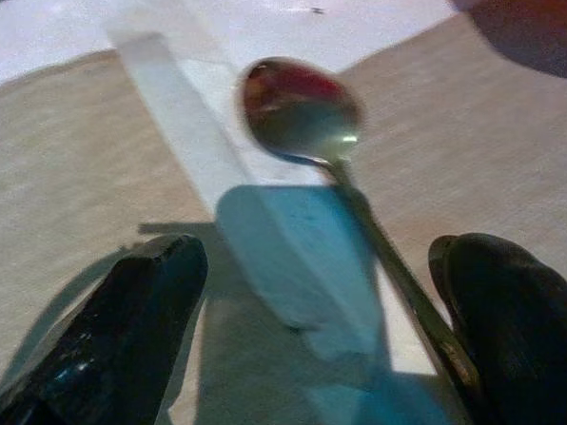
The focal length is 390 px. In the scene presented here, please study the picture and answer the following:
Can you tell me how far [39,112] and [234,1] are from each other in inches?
4.46

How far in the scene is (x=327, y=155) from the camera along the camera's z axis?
13.2 cm

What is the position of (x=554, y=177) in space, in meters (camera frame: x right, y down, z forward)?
(0.082, -0.011, 0.114)

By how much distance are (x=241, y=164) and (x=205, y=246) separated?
0.034 metres

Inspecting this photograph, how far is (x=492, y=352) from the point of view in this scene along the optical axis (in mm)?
77

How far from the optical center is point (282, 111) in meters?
0.138

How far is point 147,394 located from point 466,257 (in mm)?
75

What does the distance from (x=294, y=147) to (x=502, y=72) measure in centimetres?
8.3

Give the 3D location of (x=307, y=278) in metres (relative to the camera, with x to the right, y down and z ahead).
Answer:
(0.007, 0.019, 0.114)

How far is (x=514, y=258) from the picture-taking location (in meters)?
0.079

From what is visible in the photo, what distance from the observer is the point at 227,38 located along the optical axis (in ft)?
0.627

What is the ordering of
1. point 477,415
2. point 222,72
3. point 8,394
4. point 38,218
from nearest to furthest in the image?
point 8,394, point 477,415, point 38,218, point 222,72

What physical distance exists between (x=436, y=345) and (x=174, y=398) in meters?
0.068

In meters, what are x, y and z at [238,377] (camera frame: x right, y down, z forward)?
(-0.012, 0.043, 0.101)

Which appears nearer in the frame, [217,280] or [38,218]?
[217,280]

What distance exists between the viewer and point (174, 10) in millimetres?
216

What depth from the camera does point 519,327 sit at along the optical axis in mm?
70

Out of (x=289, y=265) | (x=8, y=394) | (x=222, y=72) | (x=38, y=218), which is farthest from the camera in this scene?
(x=222, y=72)

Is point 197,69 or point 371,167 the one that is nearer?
point 371,167

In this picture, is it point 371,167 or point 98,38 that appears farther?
point 98,38

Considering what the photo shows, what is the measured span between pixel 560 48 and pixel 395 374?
135mm

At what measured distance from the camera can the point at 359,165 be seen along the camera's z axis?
130 millimetres

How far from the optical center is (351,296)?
0.109 metres
